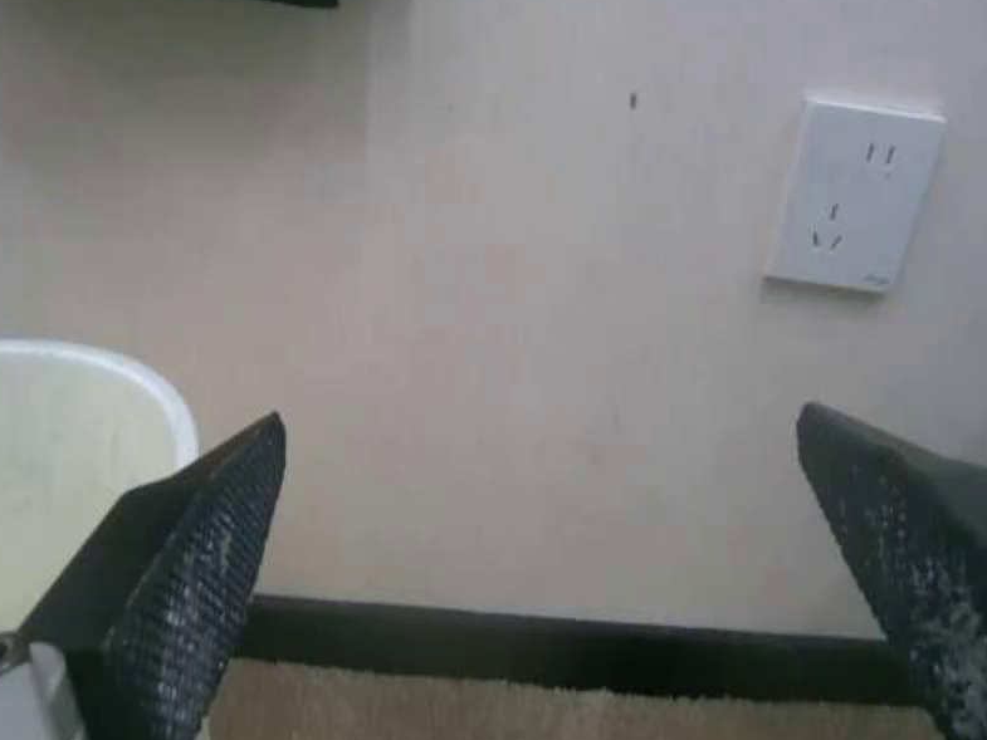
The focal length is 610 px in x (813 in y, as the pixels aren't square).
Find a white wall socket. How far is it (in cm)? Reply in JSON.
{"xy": [851, 194], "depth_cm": 39.5}
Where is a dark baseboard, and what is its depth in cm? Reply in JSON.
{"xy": [586, 653], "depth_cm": 55.0}
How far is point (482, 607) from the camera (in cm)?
53.9
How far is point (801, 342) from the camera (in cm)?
44.0
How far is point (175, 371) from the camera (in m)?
0.456
